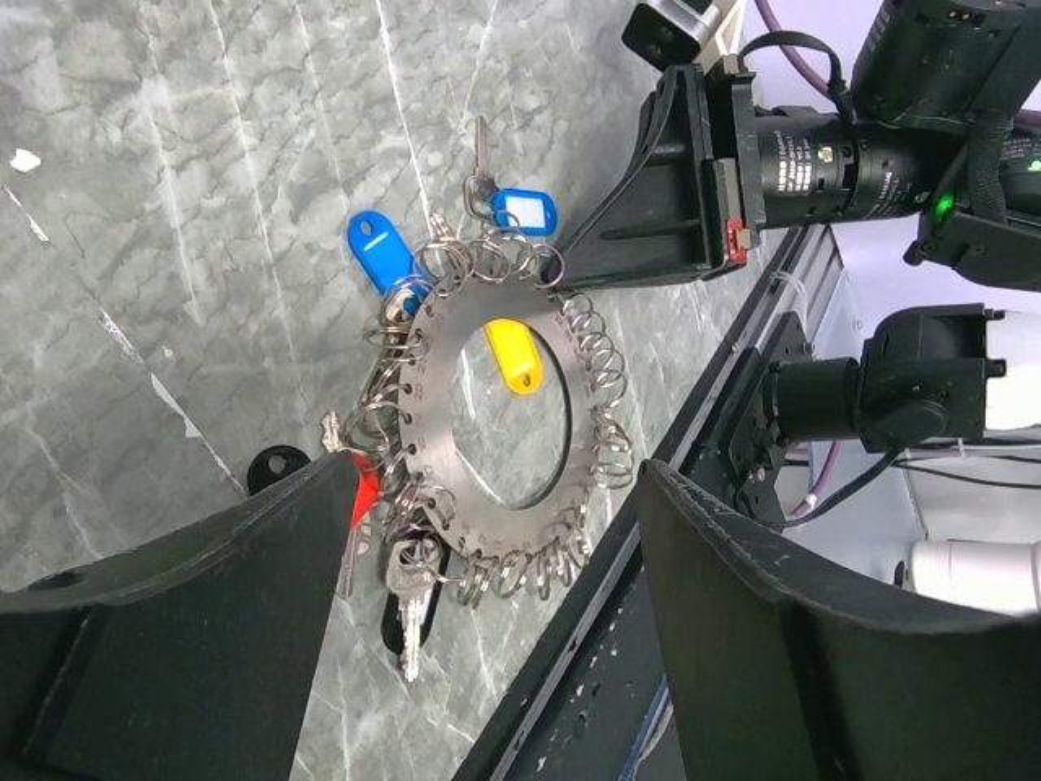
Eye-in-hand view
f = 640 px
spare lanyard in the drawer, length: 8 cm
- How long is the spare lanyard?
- The spare lanyard is 8 cm long.
- Hey, how wide's the blue-and-white tag at column 524, row 210? Roughly is fine.
- Around 22 millimeters
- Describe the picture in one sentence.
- A flat metal ring edged with small split rings, keys and coloured key tags lies on a grey marbled surface, with black robot arm parts at the right and dark gripper jaws at the bottom.
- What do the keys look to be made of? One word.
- Metal
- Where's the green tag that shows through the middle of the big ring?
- That tag is yellow, not green.
- which is deeper the blue-and-white tag at column 524, row 210 or the blue tag at column 386, row 254
- The blue-and-white tag
